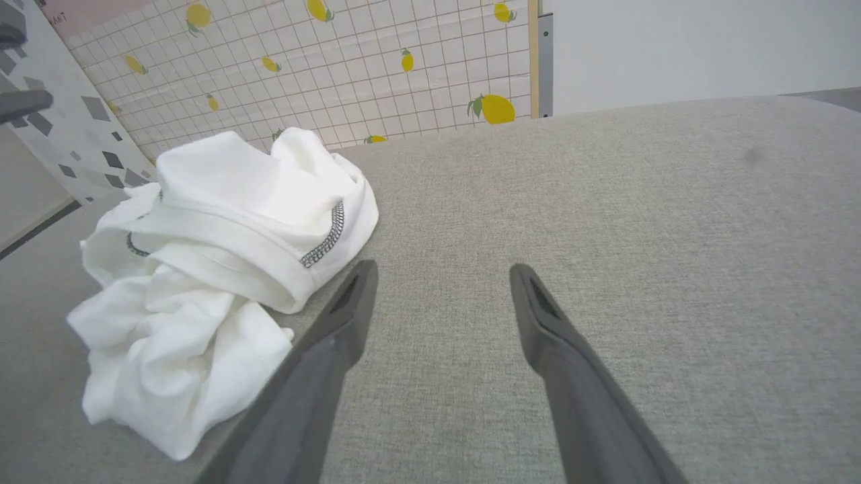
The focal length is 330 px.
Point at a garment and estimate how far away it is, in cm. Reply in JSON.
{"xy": [222, 181], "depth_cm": 18.2}
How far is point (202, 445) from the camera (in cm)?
15.1
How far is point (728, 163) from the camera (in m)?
0.238
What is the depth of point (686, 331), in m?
0.146
